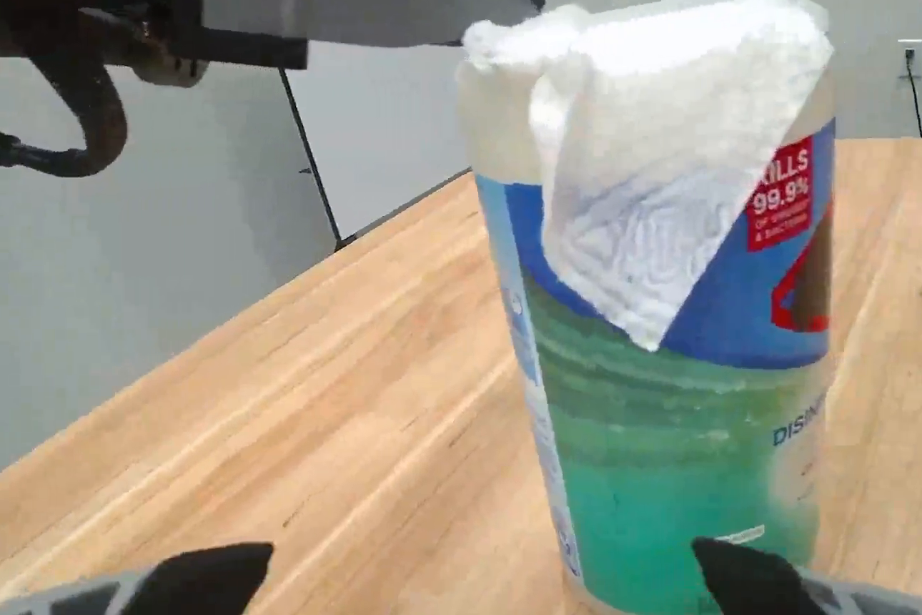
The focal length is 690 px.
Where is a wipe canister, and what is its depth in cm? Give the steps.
Location: (683, 443)
Endpoints: (509, 324), (828, 331)
Apparent size = √((828 - 509)² + (331 - 324)²) = 319 px
Actual size ≈ 9.5 cm
Depth = focal length · actual size / apparent size = 690 · 9.5 / 319 = 20.5 cm
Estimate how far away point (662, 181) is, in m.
0.149
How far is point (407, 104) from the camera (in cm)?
204.4
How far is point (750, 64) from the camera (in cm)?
14.6
